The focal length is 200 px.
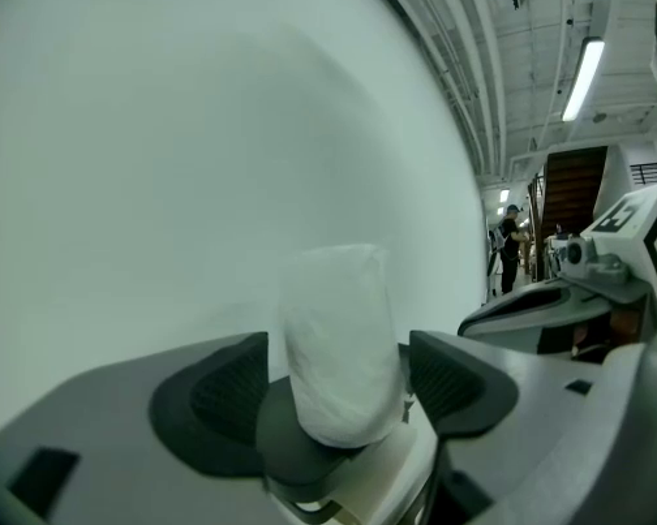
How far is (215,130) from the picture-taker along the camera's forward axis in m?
0.123

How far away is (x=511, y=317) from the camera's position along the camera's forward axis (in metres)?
0.103

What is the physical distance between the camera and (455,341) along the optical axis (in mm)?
65

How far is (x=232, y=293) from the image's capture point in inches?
5.46

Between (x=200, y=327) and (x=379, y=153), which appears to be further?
(x=379, y=153)

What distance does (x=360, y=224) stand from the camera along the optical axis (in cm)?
25.3

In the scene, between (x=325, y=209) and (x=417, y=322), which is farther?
(x=417, y=322)

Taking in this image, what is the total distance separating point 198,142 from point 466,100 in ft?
7.222

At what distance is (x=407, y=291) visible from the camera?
35.8 cm

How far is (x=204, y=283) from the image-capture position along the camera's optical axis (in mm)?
124

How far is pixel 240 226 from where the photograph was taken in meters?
0.143

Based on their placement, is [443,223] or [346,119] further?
[443,223]

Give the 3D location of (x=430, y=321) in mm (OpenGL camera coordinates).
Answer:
(259, -156, -462)

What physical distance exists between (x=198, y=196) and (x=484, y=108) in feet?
7.338

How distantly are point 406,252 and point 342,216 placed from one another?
0.190m

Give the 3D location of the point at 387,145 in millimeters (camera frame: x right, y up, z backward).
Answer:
(114, 227, -330)

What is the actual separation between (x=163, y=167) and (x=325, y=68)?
266mm
